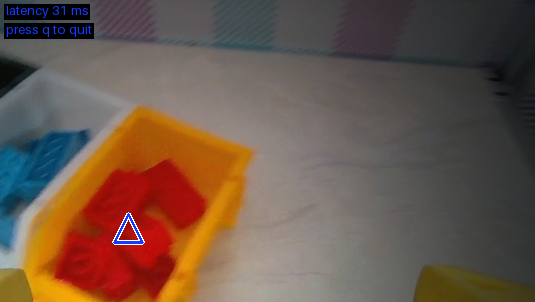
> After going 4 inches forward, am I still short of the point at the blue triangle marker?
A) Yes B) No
A
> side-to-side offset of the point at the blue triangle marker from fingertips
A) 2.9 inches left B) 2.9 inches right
A
